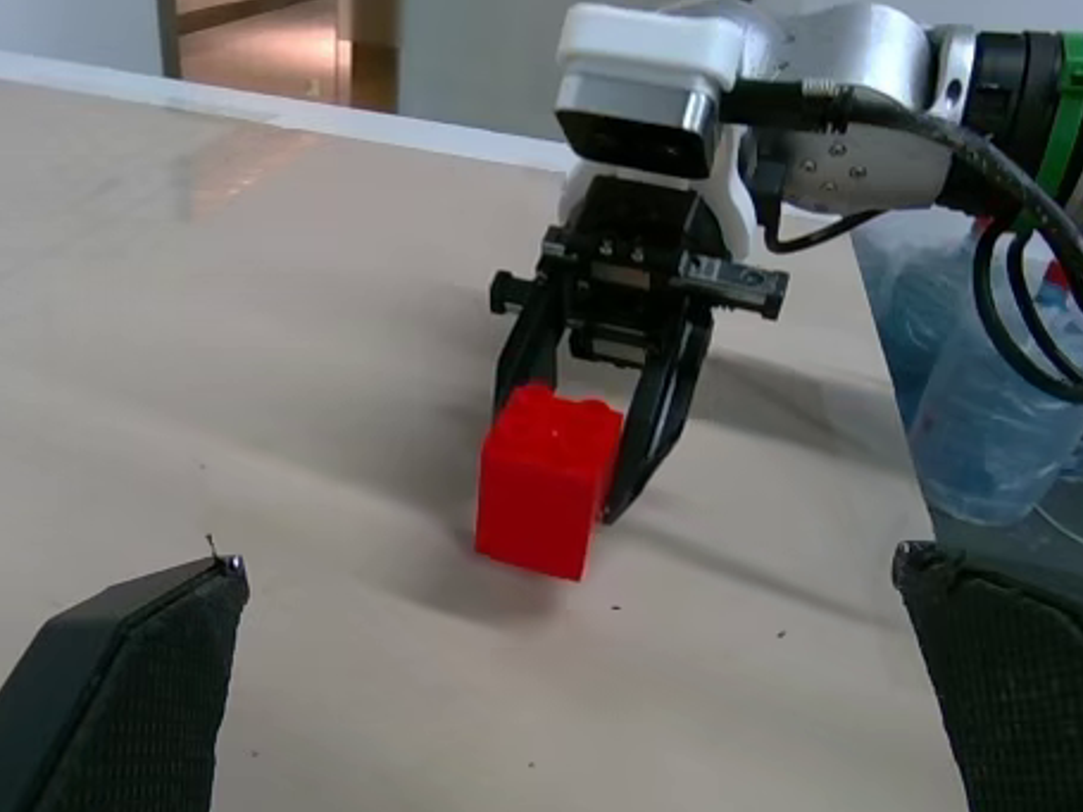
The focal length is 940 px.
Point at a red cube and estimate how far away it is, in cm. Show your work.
Pixel: (551, 477)
Edge pixels: (517, 566), (565, 396)
Size in pixels = sqrt((565 - 517)^2 + (566 - 396)^2) = 177 px
True size ≈ 5.0 cm
Depth = focal length * true size / size in pixels = 940 * 5.0 / 177 = 26.6 cm
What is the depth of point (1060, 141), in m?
0.299
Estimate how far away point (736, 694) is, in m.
0.245
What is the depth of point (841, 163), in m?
0.319
